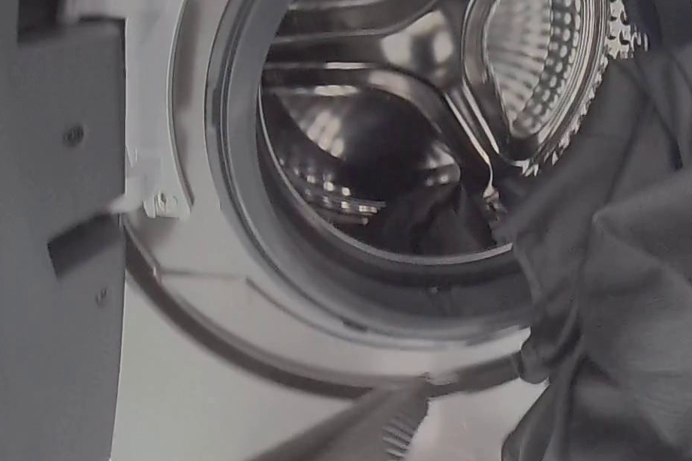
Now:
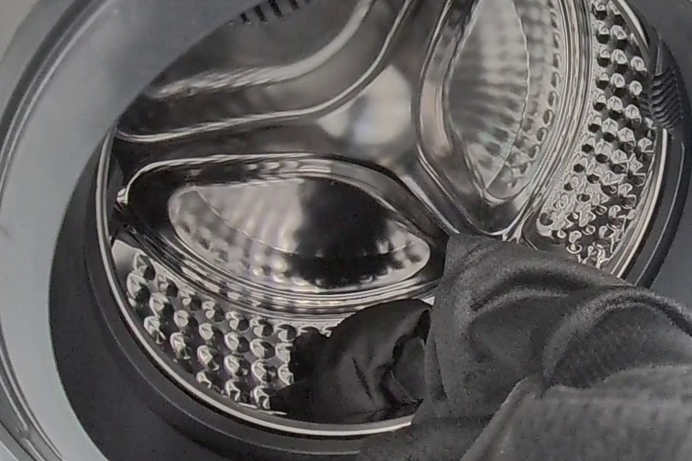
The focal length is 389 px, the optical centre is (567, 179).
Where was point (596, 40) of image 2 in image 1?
[607, 3]
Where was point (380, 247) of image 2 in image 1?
[420, 162]
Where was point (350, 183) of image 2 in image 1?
[409, 100]
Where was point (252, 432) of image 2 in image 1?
[318, 226]
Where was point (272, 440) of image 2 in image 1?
[331, 238]
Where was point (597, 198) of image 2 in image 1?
hidden
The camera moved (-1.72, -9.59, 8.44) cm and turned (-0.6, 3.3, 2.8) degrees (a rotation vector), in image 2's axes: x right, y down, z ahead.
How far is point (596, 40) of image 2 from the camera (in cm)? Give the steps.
In image 1: (607, 3)
Lens distortion: too large to triangulate
Depth by eye ≈ 42.9 cm
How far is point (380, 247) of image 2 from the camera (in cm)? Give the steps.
In image 1: (420, 162)
Lens distortion: too large to triangulate
Depth by eye ≈ 43.1 cm
